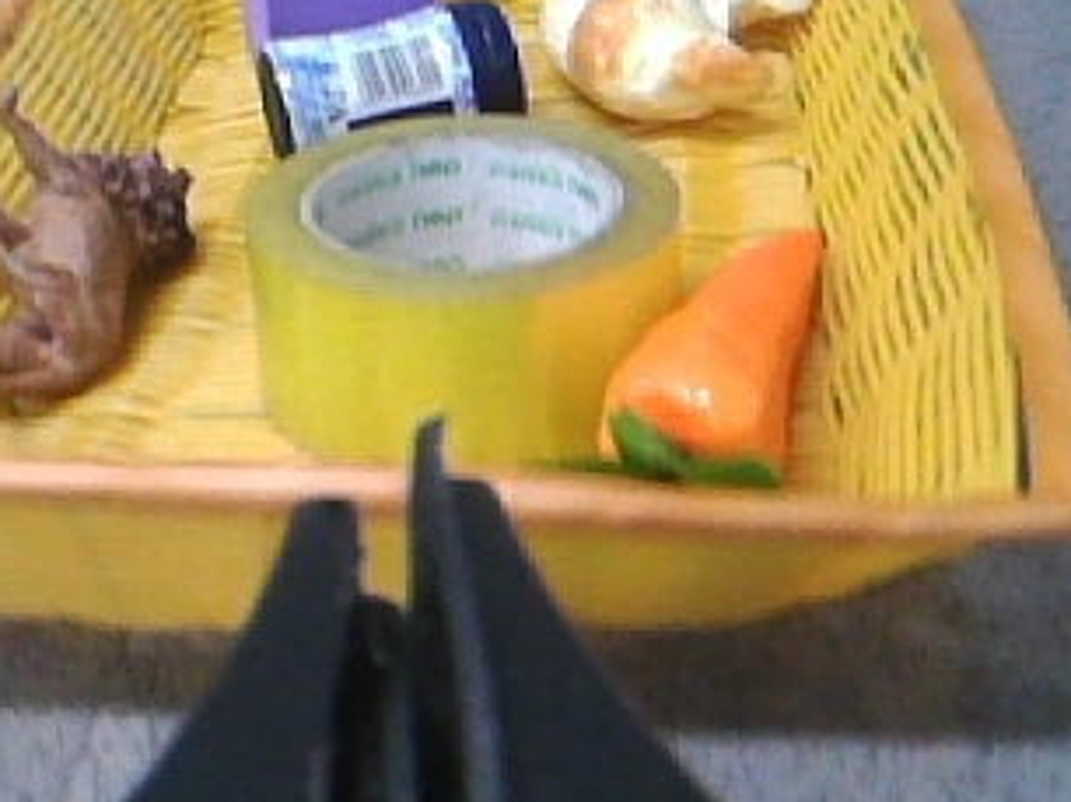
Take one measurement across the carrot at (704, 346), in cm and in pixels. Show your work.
Actual size: about 3.6 cm
Edges: (644, 335), (795, 363)
Size in the image = sqrt((795 - 644)^2 + (363 - 335)^2) = 154 px
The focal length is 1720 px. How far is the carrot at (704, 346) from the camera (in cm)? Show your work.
Distance from the camera = focal length * actual size / size in the image = 1720 * 3.6 / 154 = 40.2 cm
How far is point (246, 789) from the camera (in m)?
0.08
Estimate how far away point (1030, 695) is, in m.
0.35
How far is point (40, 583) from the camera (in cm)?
36.8
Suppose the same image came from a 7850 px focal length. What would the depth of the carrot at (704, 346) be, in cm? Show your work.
Distance from the camera = focal length * actual size / size in the image = 7850 * 3.6 / 154 = 183.5 cm
